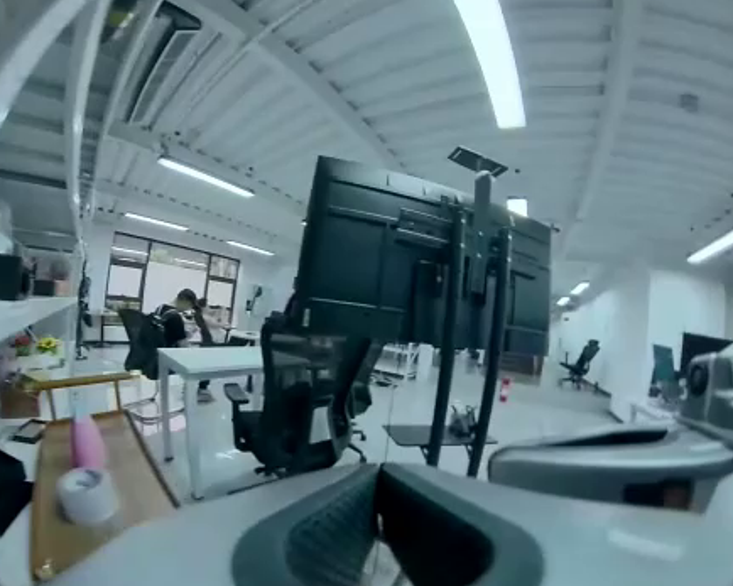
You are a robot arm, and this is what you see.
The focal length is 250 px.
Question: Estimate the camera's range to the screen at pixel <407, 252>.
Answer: 95.8cm

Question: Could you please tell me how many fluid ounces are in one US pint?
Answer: There are 16 US fluid ounces in one US pint.

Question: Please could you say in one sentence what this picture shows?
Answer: It shows an office-like room with desks, black chairs and a large display on a stand, seen past dark gripper fingers at the bottom edge.

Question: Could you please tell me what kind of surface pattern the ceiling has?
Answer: The ceiling has a ribbed pattern of parallel ridges.

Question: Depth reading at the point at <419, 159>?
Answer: 265.7cm

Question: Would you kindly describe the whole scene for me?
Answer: This is a wide, distorted view of a bright indoor workspace with white walls and long ceiling lights. A large dark display on a stand is seen from behind near the middle, with a black office chair and a white table beside it. A person is near the windows on the left, and a wooden tray holding a pink object and a white roll sits in the left foreground.

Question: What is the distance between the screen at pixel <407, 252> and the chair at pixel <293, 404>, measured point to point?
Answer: 75.5cm

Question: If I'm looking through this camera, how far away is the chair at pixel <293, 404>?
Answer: 94.9cm

